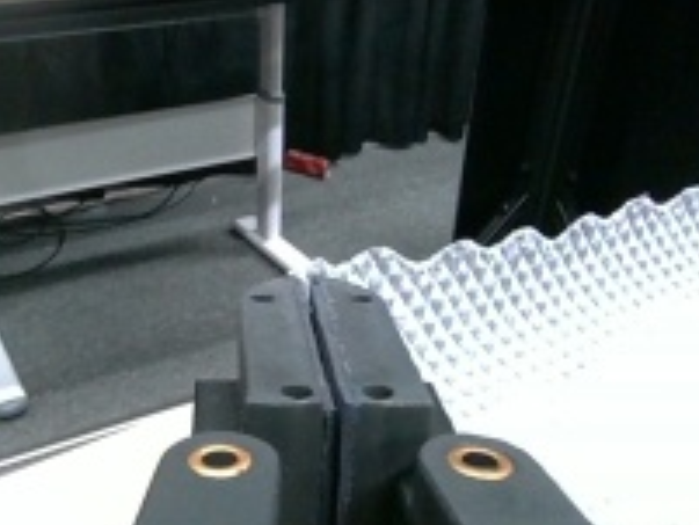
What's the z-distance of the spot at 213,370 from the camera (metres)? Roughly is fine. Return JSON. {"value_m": 1.44}
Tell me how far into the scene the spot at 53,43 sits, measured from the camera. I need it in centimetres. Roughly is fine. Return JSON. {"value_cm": 172}
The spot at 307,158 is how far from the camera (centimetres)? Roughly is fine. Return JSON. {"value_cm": 228}
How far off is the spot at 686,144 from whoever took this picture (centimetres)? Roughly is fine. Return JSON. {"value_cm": 140}
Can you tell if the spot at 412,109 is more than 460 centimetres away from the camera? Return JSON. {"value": false}
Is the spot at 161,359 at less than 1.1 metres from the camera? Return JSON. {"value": false}
